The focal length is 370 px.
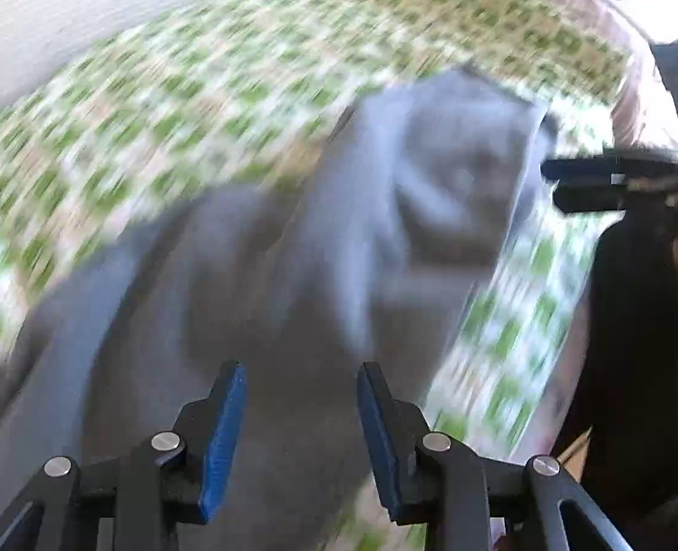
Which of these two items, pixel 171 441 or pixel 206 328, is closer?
pixel 171 441

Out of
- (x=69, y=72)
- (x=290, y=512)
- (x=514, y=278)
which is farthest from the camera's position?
(x=69, y=72)

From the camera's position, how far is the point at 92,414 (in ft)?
0.49

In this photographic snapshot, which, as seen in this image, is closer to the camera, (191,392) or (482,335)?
(191,392)

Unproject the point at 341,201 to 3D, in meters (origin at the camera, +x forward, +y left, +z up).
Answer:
(0.209, -0.002, 0.042)

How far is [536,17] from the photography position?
436 millimetres

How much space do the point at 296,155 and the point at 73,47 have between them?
355 mm

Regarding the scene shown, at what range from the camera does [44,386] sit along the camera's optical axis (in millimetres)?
142

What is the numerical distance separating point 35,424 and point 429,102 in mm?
373

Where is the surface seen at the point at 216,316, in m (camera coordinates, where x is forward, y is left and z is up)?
(0.179, 0.061, -0.021)

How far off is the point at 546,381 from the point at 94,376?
0.916 ft

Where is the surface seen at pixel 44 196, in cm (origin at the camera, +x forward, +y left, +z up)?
(23.0, 23.8, 6.5)

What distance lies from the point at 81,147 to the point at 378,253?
26.2cm

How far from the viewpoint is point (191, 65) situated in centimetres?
30.9

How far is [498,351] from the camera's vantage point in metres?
0.22

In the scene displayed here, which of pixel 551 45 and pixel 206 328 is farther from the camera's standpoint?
pixel 551 45

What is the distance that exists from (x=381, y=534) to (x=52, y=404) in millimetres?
183

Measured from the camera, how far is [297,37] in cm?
35.8

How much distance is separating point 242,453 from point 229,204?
13.5cm

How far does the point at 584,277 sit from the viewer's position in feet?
0.87

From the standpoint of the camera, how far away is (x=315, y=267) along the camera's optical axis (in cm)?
18.8

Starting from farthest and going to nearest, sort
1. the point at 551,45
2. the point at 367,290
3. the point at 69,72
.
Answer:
the point at 551,45, the point at 69,72, the point at 367,290

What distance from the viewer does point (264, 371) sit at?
0.570ft
